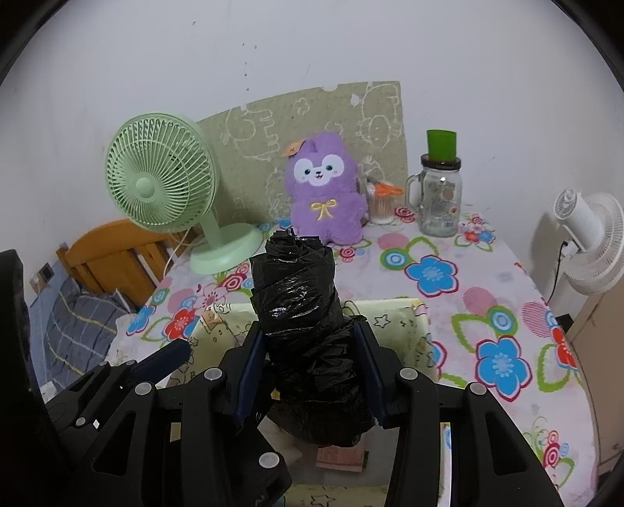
- Is it true or false that the green desk fan lies on the side of the purple plush bunny opposite the left? Return JSON.
- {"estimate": "false"}
- Does a leftward nudge carry the green desk fan away from the centre or toward the centre of the image? Return JSON.
- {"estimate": "away from the centre"}
- Assuming identical actual sizes, which would cover more pixels: the purple plush bunny or the green desk fan? Return JSON.
- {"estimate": "the green desk fan"}
- If the only one of the purple plush bunny and the green desk fan left unmoved is the one nearest the lens, is the green desk fan left unmoved? Return JSON.
- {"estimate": "yes"}
